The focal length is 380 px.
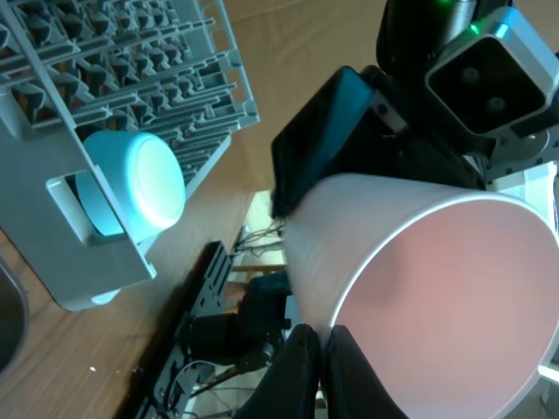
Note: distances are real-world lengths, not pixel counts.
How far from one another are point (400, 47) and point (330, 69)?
63.9cm

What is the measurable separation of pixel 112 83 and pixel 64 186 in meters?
0.205

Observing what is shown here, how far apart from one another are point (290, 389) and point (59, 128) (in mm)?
286

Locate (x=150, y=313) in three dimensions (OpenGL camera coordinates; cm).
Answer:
(-16.1, -13.2, -49.4)

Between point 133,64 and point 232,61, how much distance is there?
0.761ft

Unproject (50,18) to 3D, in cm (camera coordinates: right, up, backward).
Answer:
(-22.7, 19.2, -39.9)

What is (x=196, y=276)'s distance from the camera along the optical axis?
2.031 ft

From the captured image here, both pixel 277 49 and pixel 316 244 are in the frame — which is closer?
pixel 316 244

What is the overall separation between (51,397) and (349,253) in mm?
367

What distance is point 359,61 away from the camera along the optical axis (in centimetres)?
81.8

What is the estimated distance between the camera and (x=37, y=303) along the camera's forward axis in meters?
0.349

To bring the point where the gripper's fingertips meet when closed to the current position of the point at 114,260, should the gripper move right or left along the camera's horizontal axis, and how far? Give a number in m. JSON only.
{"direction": "left", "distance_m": 0.148}

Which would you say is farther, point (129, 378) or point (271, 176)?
point (271, 176)

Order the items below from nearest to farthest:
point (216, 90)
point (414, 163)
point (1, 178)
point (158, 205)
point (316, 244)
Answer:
point (316, 244) → point (414, 163) → point (1, 178) → point (158, 205) → point (216, 90)

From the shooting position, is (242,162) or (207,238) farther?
(242,162)

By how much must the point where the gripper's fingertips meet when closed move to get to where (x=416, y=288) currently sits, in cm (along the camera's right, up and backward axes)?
(4.3, 0.4, -4.2)

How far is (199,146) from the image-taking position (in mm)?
611

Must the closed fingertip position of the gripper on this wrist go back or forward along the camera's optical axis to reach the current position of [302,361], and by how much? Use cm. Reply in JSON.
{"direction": "back", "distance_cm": 2.1}

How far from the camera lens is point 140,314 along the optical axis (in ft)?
1.558

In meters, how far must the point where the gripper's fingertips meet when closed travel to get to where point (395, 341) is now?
0.052

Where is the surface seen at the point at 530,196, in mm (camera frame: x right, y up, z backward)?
(200, 11, -281)

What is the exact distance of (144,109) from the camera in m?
0.523

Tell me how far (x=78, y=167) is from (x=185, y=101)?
372 millimetres

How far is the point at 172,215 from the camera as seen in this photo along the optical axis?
1.300 feet

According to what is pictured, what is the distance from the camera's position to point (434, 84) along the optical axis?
0.174 meters

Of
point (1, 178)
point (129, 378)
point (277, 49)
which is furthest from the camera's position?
point (277, 49)

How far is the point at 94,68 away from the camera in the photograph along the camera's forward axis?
1.473ft
